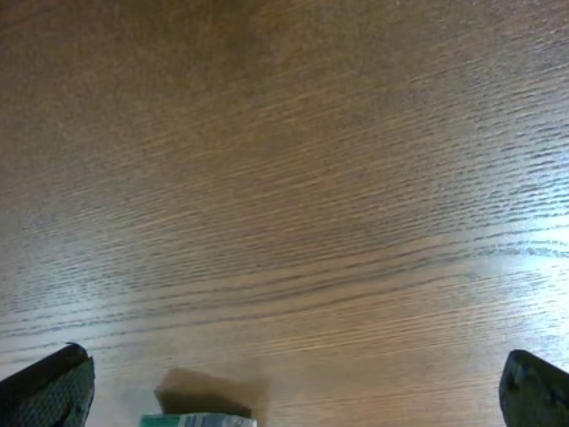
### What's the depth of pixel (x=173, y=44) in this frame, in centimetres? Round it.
17

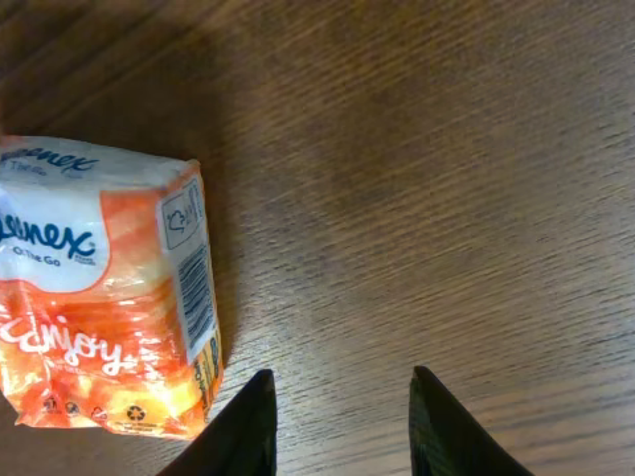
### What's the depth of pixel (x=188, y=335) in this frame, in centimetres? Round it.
11

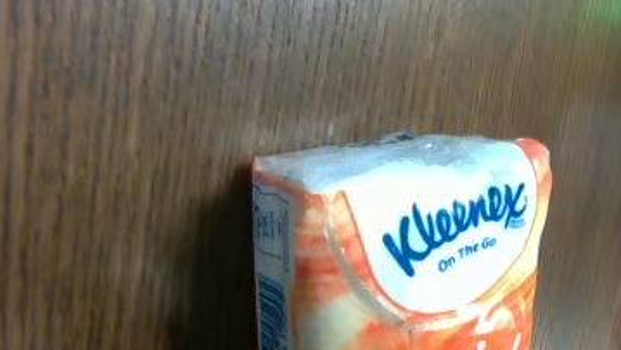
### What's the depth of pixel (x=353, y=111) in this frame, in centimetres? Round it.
11

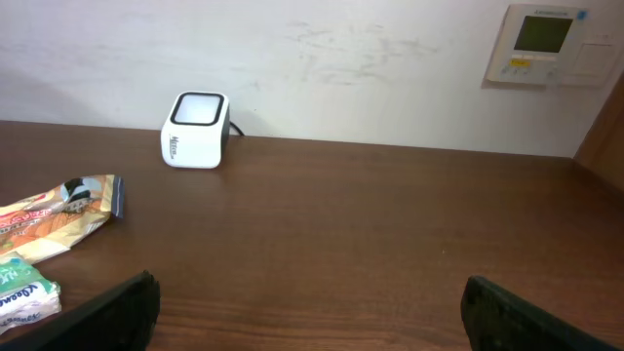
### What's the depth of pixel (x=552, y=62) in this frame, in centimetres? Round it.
57

